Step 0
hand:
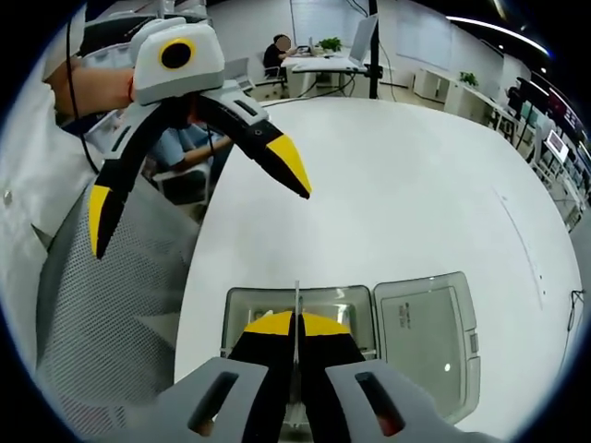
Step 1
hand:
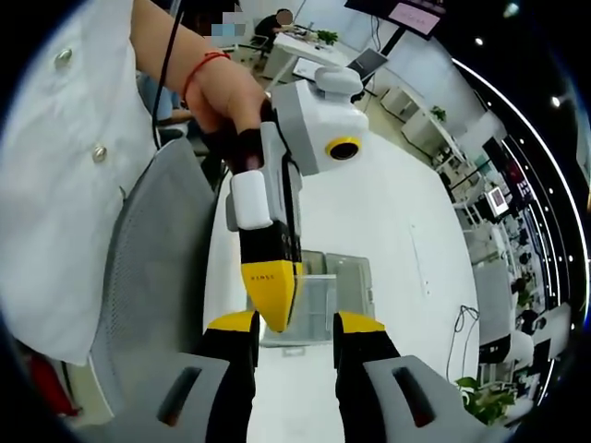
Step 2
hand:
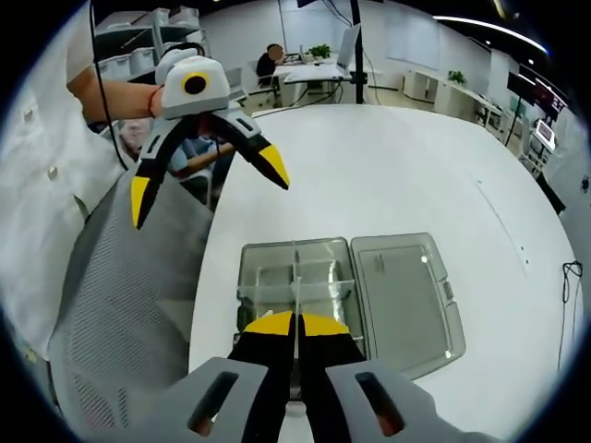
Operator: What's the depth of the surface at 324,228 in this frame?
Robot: 27 centimeters
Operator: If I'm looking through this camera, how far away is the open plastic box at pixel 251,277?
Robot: 22 centimeters
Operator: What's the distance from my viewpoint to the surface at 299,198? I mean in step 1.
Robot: 44 centimeters
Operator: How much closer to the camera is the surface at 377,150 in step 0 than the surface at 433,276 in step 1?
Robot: 19 centimeters
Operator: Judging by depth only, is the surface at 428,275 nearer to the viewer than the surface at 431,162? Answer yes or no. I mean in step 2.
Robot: yes
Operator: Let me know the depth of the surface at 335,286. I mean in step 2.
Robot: 18 centimeters
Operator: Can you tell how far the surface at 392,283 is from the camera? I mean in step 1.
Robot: 44 centimeters
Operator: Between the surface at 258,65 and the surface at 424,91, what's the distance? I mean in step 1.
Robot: 413 centimeters
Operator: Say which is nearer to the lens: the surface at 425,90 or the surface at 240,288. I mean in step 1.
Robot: the surface at 240,288
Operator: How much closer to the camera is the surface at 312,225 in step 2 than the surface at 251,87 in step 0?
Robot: 189 centimeters
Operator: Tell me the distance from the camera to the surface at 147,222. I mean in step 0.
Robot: 19 centimeters
